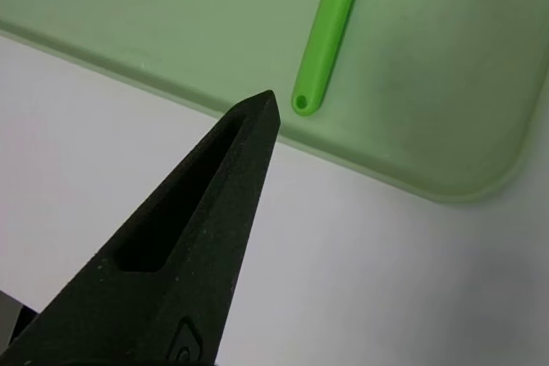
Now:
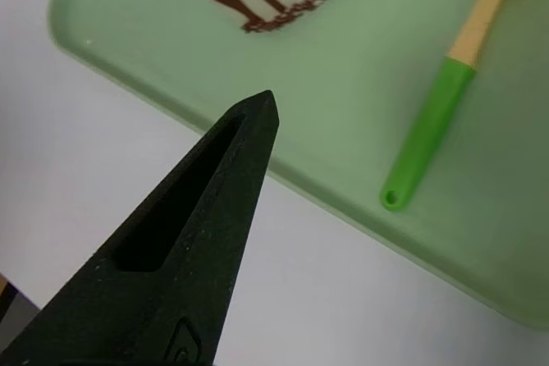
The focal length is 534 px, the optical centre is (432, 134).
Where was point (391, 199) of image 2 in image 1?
[301, 103]
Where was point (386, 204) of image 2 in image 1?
[297, 110]
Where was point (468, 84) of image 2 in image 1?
out of view
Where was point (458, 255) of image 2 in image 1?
[376, 149]
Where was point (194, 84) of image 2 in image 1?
[98, 28]
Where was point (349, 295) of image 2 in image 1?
[278, 208]
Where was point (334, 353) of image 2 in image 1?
[272, 266]
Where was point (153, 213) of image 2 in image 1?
on the gripper
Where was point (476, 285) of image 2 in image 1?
[397, 175]
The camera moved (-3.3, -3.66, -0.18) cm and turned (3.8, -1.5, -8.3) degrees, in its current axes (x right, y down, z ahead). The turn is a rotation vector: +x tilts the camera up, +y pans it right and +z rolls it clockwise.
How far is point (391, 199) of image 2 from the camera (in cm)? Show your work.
In image 1: (301, 103)
Lens distortion: small
With the camera's turn undone = (301, 103) rotated by (-3.8, 1.5, 8.3) degrees = (319, 121)
Disparity in y = 121 - 199 = -78 px
Pixels from centre = 121 - 134 = -13 px
Depth = (focal length × move down - pixels from centre × move ahead) / disparity = (534 × (-3.66) - (-13) × (-0.18)) / (-78) = (-1954.44 - 2.34) / (-78) = -1956.78 / (-78) = 25.1 cm
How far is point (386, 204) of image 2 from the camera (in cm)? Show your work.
In image 1: (297, 110)
Lens distortion: small
With the camera's turn undone = (297, 110) rotated by (-3.8, 1.5, 8.3) degrees = (314, 127)
Disparity in y = 127 - 204 = -77 px
Pixels from centre = 127 - 134 = -7 px
Depth = (focal length × move down - pixels from centre × move ahead) / disparity = (534 × (-3.66) - (-7) × (-0.18)) / (-77) = (-1954.44 - 1.26) / (-77) = -1955.7 / (-77) = 25.4 cm
